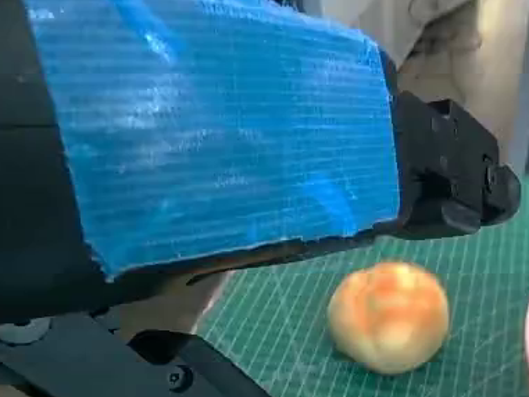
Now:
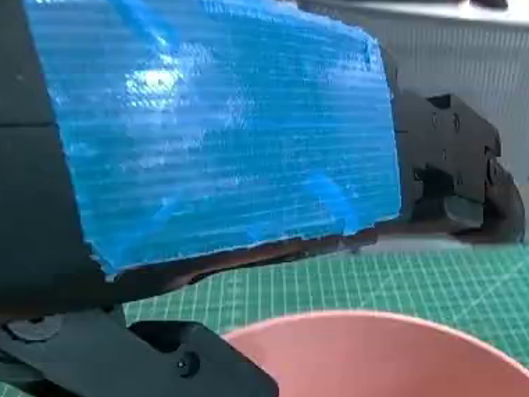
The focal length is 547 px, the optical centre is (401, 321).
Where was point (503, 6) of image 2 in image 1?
out of view
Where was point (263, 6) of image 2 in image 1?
on the gripper
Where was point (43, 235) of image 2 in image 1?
on the gripper
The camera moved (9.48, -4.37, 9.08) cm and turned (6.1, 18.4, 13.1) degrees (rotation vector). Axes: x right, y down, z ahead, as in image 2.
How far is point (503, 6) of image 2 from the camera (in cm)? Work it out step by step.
Match in image 1: out of view, so can't triangulate
Depth ≈ 102.4 cm
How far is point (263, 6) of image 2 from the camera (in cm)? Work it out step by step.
Match in image 1: it moves with the camera, so can't triangulate
Depth ≈ 6.5 cm
